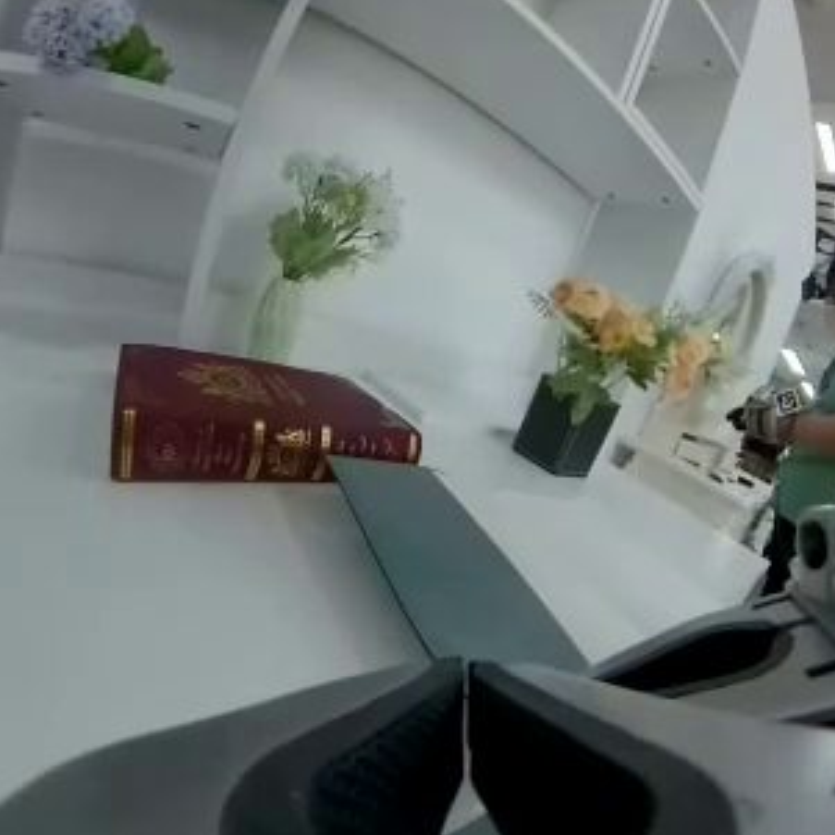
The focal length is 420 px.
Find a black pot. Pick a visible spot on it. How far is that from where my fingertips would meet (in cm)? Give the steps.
Where the fingertips would meet: pixel (492, 646), depth ≈ 11.0 cm
Black pot: pixel (561, 448), depth ≈ 54.5 cm
Forward = object depth − fingertip depth = 54.5 − 11.0 = 43.5 cm
Right of the fingertips ≈ 12.1 cm
Down from the fingertips ≈ -6.1 cm
Total distance = √(forward² + right² + down²) = √(43.5² + 12.1² + (-6.1)²) = 45.6 cm
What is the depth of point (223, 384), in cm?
28.8
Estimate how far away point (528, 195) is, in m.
0.728
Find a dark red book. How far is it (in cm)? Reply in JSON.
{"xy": [192, 411], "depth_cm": 22.7}
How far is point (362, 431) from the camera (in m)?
0.309
